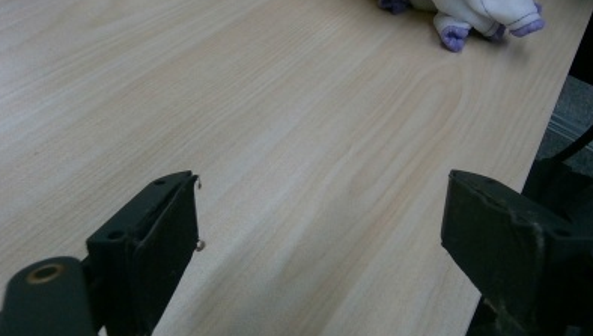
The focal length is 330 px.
Q: Which is closer: the spot at pixel (x=492, y=232), the cloth at (x=464, y=2)?
Options: the cloth at (x=464, y=2) | the spot at pixel (x=492, y=232)
A: the spot at pixel (x=492, y=232)
Q: Which is closer: the spot at pixel (x=247, y=74), the spot at pixel (x=76, y=291)?
Options: the spot at pixel (x=76, y=291) | the spot at pixel (x=247, y=74)
A: the spot at pixel (x=76, y=291)
Q: Which is closer: the spot at pixel (x=279, y=279), the spot at pixel (x=372, y=104)?
Options: the spot at pixel (x=372, y=104) | the spot at pixel (x=279, y=279)
A: the spot at pixel (x=279, y=279)
Q: Which is closer: the spot at pixel (x=206, y=219), the spot at pixel (x=163, y=210)?
Options: the spot at pixel (x=206, y=219) | the spot at pixel (x=163, y=210)
A: the spot at pixel (x=163, y=210)
Q: dist the spot at pixel (x=492, y=232) to the cloth at (x=464, y=2)?
Options: 9.9 cm | 77.1 cm | 19.6 cm | 38.9 cm
A: 19.6 cm
